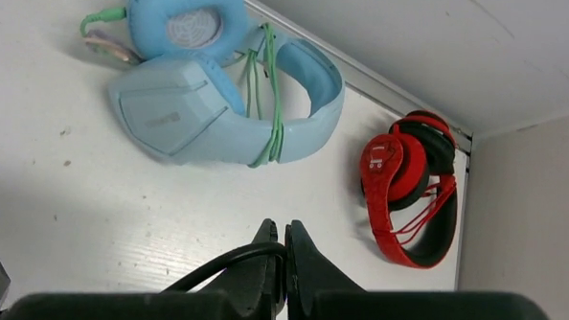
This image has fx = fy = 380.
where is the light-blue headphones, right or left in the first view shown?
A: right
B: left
B: left
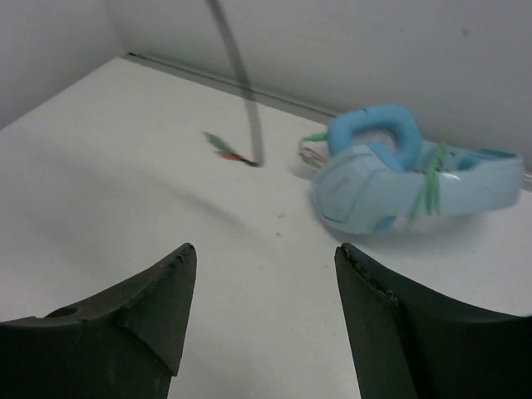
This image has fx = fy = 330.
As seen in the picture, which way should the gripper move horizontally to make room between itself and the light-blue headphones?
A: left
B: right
A: left
